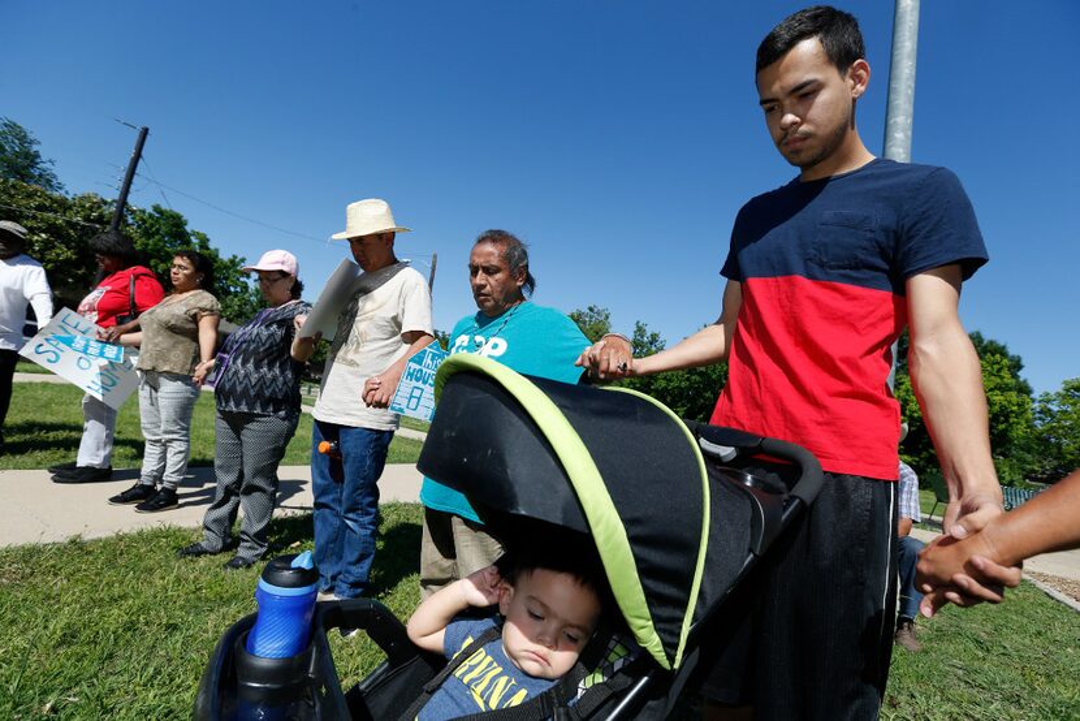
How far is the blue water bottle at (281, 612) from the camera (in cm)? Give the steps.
Edge pixels: (293, 555), (274, 659)
Real size: about 23.1 cm
Size in the image = sqrt((293 - 274)^2 + (659 - 555)^2) = 106 px
Focal length: about 560 px
Depth = focal length * real size / size in the image = 560 * 23.1 / 106 = 122.0 cm
